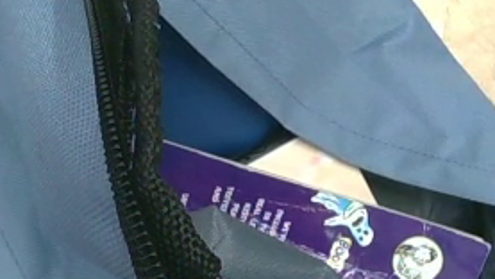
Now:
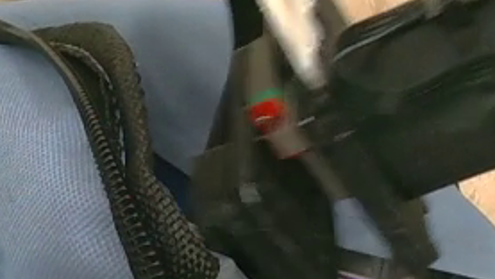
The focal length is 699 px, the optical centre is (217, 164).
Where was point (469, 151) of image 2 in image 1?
moved
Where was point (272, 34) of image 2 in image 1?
moved
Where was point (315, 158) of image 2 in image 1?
moved
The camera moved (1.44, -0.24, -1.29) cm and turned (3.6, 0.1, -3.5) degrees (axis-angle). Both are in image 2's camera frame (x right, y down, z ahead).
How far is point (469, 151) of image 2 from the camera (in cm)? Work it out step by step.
Match in image 1: it moved, so can't triangulate
Depth by eye ≈ 18.8 cm
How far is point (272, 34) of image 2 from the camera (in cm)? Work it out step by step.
Match in image 1: it moved, so can't triangulate
Depth by eye ≈ 18.3 cm
